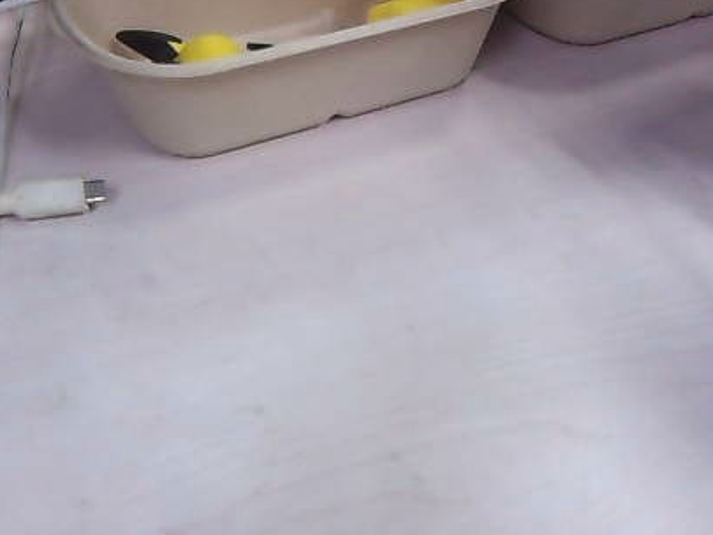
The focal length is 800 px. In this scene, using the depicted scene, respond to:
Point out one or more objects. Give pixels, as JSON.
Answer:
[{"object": "yellow black-eared doll", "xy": [205, 48]}]

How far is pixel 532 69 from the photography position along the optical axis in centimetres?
36.2

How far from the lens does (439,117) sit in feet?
1.09

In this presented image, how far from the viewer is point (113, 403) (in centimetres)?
22.4

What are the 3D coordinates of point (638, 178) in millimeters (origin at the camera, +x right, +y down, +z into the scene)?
(106, -33, 307)

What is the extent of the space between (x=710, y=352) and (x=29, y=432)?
199 millimetres

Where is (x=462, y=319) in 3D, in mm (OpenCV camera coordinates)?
(33, 16, 252)

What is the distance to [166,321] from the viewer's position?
0.25 m

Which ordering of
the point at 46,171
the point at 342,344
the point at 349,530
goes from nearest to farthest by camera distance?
1. the point at 349,530
2. the point at 342,344
3. the point at 46,171

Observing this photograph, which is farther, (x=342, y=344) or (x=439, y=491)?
(x=342, y=344)

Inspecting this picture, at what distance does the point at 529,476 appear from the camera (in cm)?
21.3

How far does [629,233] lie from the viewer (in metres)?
0.28

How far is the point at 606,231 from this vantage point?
0.932 ft

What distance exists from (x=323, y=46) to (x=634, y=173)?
5.01 inches

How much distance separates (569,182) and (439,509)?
0.486 feet

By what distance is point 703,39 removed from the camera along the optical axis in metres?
0.38

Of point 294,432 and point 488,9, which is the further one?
point 488,9

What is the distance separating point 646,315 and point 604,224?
43mm
